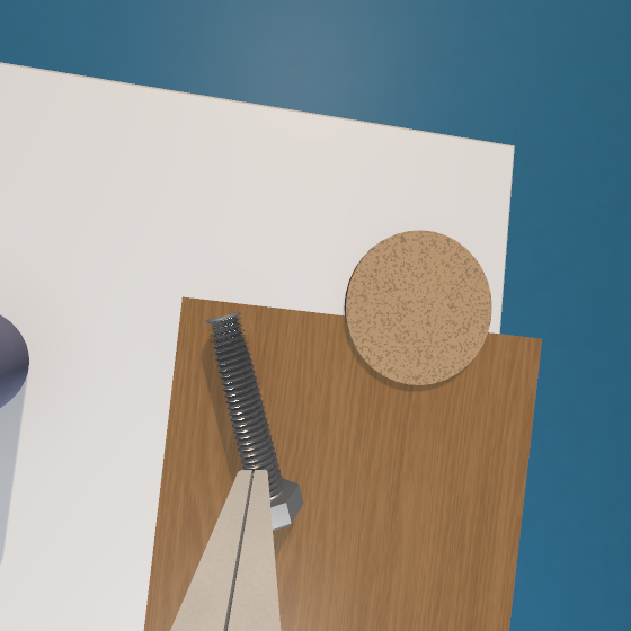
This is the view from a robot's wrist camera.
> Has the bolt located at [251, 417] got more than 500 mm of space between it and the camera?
nope
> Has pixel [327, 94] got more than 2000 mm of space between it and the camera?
nope
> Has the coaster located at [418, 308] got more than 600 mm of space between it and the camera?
nope
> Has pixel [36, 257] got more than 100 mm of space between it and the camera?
yep
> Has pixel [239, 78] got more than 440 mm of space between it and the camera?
yep
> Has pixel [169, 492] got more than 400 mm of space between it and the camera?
nope
